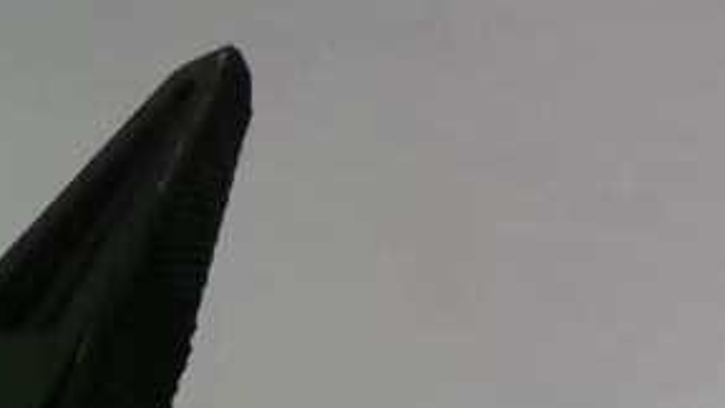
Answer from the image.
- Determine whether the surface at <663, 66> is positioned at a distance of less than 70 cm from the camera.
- Yes
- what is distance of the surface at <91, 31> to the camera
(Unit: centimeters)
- It's roughly 41.1 cm from the lens.
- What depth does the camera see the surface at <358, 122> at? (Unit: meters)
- Looks like 0.342 m.
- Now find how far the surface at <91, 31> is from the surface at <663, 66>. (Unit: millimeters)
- 273 mm
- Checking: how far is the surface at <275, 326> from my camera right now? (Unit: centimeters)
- The depth is 27.8 cm.
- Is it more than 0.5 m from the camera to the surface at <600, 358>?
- No
